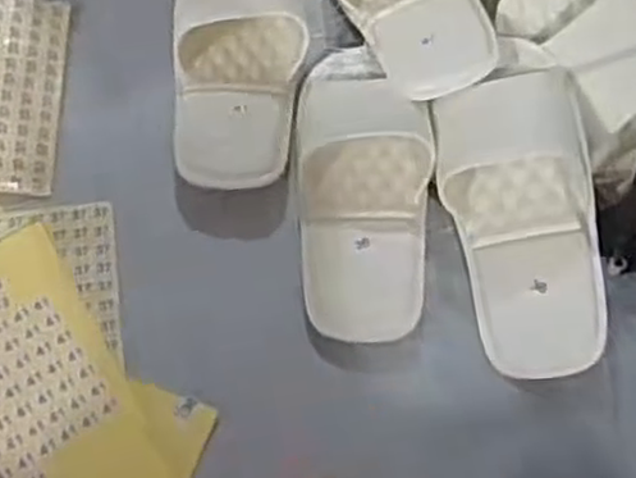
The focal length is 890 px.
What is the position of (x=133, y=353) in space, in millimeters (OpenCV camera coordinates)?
(-116, 72, 562)

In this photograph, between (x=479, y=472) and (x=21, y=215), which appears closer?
(x=479, y=472)

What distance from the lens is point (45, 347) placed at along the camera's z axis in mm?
558

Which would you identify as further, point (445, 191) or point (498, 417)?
point (445, 191)

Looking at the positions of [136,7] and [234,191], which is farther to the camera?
[136,7]

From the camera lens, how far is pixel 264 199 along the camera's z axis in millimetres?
613

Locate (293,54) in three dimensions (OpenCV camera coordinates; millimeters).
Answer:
(-18, -140, 678)

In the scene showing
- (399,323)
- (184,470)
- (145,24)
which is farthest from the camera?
(145,24)

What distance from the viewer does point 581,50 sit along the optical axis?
64.6 cm

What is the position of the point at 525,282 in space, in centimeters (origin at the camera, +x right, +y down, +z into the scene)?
(13.5, 2.8, 58.2)

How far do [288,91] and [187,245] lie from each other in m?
0.141

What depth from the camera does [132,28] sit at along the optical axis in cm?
68.2

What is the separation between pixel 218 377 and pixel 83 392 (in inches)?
3.22

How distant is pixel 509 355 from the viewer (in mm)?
571

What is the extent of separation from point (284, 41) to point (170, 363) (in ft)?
0.878

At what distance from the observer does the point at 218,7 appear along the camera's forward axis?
69.4 cm

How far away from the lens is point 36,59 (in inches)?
25.92

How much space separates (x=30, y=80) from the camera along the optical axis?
0.649 m

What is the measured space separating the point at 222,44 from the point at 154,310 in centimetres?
22.1

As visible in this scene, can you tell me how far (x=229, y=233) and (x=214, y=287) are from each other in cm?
4.1

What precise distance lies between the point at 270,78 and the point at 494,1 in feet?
0.568

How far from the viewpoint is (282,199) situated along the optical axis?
2.032ft

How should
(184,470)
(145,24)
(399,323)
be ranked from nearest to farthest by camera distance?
(184,470) → (399,323) → (145,24)
